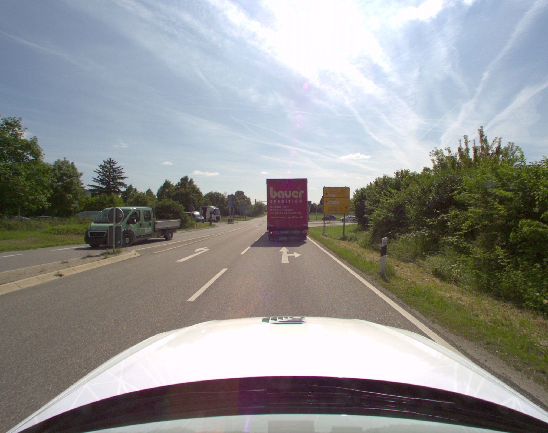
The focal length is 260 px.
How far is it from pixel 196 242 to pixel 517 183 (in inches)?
572

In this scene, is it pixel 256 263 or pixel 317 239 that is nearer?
pixel 256 263

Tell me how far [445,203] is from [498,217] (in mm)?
4498

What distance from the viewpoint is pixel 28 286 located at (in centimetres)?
578

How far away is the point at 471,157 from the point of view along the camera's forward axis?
48.1ft

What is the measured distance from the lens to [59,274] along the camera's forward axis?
6688 millimetres

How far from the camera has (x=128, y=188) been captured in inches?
2864

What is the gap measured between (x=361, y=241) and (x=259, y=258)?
943 centimetres

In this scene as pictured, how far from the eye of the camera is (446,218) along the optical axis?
33.1 feet

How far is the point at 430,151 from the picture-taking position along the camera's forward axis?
15822mm

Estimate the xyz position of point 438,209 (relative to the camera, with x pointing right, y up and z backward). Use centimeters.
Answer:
(734, 30, -1155)

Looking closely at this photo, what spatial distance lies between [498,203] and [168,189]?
2304 inches

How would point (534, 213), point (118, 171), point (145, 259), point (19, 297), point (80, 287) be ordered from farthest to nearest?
point (118, 171), point (145, 259), point (534, 213), point (80, 287), point (19, 297)

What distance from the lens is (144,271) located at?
24.4 feet

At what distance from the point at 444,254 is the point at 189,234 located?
19.4 m

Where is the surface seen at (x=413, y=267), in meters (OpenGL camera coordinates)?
(5.07, -1.82, -9.38)

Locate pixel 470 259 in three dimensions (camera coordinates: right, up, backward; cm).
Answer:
(575, -125, -754)

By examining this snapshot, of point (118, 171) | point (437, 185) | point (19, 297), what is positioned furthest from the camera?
point (118, 171)

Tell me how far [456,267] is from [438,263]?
1.84 ft

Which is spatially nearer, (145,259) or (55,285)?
(55,285)

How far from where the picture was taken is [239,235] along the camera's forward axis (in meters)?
22.2

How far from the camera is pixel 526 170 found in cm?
727
